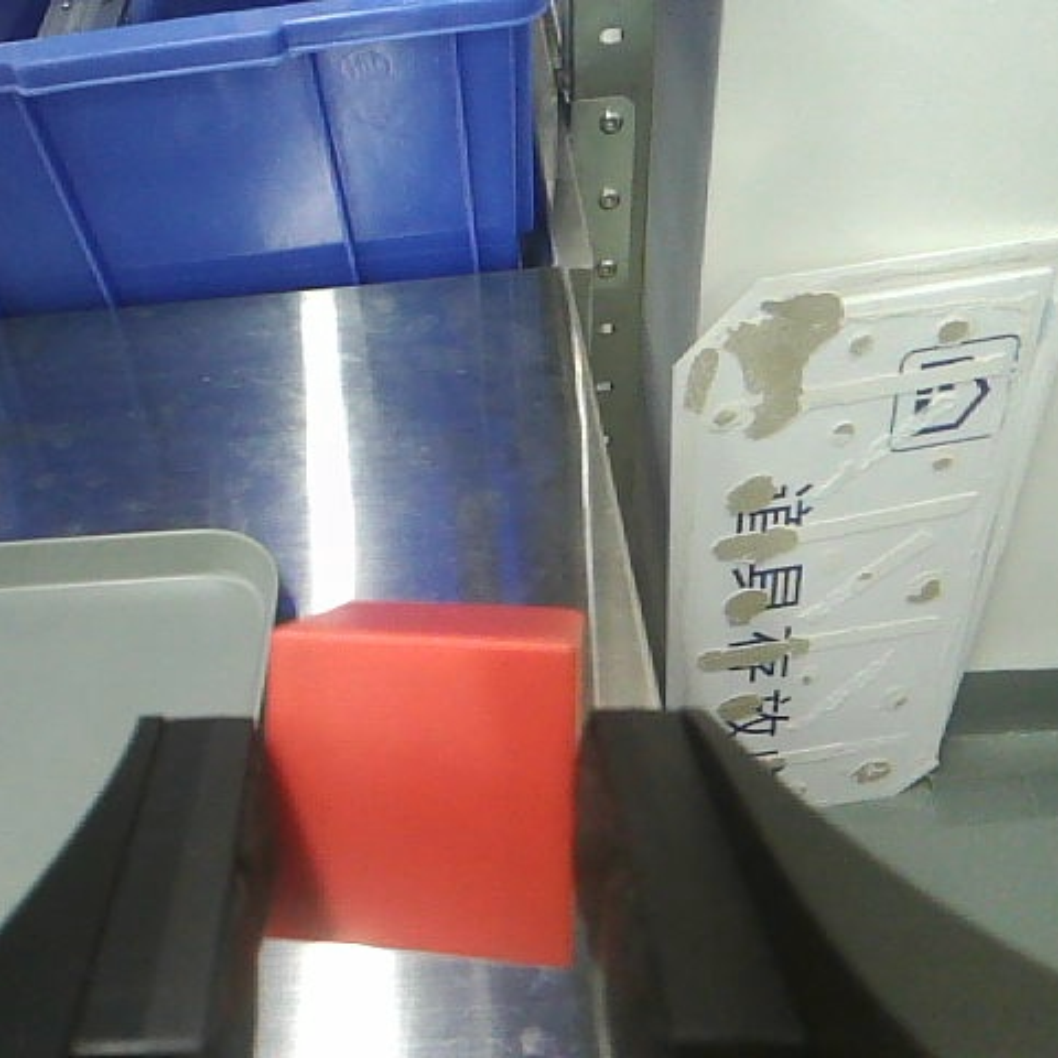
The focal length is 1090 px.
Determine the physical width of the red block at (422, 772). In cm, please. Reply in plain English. Around 3.1 cm across.
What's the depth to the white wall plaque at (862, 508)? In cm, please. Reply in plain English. It's about 96.5 cm away.
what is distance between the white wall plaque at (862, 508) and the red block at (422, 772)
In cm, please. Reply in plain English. ~93.9 cm
